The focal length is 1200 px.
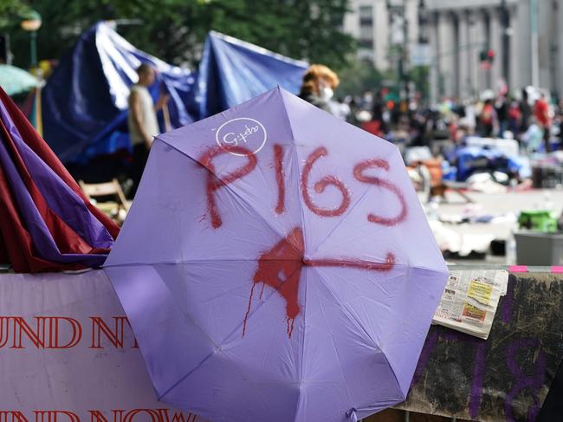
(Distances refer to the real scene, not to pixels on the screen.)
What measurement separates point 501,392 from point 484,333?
0.86 feet

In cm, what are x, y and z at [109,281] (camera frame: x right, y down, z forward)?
(-68, 28, 473)

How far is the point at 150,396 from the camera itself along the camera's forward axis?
15.7 ft

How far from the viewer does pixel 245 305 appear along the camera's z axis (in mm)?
4207

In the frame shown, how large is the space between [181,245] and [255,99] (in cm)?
71

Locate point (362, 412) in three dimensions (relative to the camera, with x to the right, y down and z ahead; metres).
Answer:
(0.29, 0.73, 4.32)

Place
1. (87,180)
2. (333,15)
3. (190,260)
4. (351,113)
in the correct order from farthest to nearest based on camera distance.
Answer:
(333,15) → (351,113) → (87,180) → (190,260)

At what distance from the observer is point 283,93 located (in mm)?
4602

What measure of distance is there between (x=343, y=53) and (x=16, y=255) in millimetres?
45766

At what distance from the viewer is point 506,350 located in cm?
488

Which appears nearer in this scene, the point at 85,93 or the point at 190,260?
the point at 190,260

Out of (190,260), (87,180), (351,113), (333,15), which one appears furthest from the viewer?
(333,15)

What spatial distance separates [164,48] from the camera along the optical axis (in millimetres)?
46875

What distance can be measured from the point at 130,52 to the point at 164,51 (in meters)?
30.4

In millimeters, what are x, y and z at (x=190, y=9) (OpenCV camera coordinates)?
(-3250, -7216, 43031)

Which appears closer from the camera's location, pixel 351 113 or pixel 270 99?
pixel 270 99

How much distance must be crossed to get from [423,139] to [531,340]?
29.7 metres

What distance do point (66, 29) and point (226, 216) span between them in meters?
42.7

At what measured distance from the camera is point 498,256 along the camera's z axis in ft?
35.5

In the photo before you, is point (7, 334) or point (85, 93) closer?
point (7, 334)

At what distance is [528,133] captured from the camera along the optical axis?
32625 mm

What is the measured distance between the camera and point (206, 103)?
16.6m

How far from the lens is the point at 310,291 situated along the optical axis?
419cm
